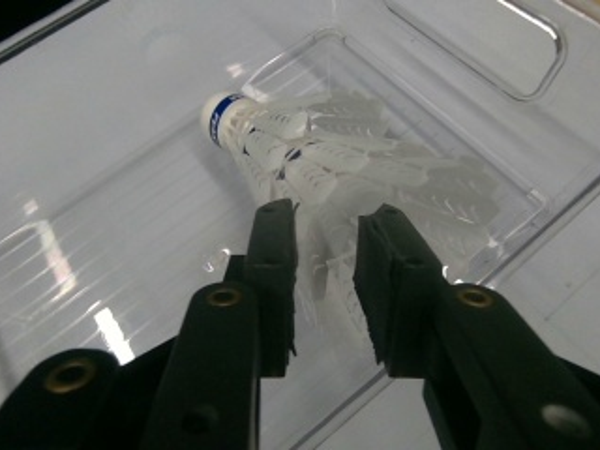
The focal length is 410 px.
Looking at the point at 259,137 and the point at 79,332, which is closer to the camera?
the point at 259,137

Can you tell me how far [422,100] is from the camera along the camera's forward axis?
0.674ft

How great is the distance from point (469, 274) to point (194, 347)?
5.44 inches

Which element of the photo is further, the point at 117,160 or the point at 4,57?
the point at 4,57

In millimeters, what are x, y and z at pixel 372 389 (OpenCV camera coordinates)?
(27, 62, 155)

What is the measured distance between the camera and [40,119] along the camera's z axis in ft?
0.743

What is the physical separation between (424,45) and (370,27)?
0.108ft

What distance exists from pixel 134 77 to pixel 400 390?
0.213 meters

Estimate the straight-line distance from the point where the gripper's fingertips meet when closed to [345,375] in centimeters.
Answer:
6.9

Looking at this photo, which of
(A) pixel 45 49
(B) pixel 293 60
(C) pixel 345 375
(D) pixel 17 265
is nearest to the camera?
(C) pixel 345 375

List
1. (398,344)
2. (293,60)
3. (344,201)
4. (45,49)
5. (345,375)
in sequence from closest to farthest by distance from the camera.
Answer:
(398,344)
(344,201)
(345,375)
(293,60)
(45,49)

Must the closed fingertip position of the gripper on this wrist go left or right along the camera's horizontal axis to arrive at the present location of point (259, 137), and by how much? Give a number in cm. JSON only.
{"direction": "left", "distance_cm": 2.1}

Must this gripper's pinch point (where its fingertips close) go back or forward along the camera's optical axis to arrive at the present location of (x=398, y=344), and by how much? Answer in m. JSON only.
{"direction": "back", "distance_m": 0.033}

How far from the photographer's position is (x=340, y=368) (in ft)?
0.519

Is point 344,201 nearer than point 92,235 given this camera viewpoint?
Yes

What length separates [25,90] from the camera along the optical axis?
0.777ft

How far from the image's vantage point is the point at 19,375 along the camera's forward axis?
0.550 feet

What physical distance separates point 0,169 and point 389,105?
8.18 inches

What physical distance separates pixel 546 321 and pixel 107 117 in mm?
232

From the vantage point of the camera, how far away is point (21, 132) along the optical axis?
0.224m

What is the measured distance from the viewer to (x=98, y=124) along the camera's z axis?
8.66 inches

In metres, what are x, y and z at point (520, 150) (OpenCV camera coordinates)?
(0.102, -0.034, 0.190)

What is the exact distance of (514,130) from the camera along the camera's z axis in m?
0.194

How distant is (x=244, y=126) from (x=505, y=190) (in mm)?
118

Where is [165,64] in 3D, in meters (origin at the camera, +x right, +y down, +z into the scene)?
(-0.077, -0.092, 0.232)

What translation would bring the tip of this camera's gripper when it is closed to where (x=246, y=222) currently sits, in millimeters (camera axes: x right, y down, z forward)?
(-31, -8, 73)

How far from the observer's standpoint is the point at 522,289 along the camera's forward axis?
0.540 ft
